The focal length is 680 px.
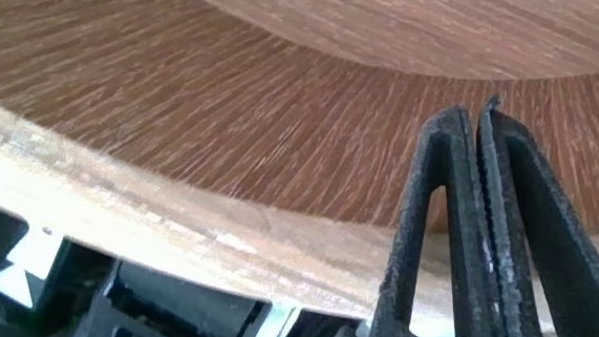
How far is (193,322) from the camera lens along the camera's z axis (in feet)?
2.143

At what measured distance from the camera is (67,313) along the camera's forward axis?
711 millimetres

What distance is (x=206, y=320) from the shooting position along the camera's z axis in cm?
64.8

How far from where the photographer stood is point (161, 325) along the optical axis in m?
0.660
